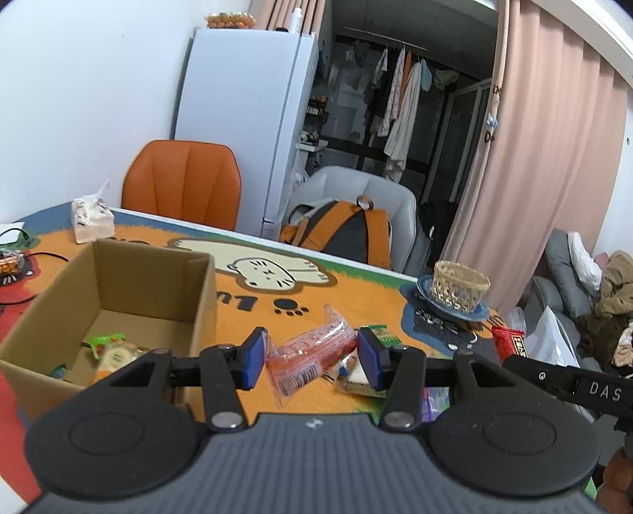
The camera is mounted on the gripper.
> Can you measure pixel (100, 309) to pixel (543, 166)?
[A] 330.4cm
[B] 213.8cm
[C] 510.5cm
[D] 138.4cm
[B] 213.8cm
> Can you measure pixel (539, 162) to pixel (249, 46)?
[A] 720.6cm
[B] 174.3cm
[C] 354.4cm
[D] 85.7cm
[B] 174.3cm
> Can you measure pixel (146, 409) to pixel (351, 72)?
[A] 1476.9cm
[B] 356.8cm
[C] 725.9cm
[B] 356.8cm
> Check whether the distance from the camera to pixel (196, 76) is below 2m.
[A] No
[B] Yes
[B] Yes
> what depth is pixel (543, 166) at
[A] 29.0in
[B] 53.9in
[B] 53.9in
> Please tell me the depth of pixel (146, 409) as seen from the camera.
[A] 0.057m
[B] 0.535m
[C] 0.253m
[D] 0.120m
[A] 0.057m
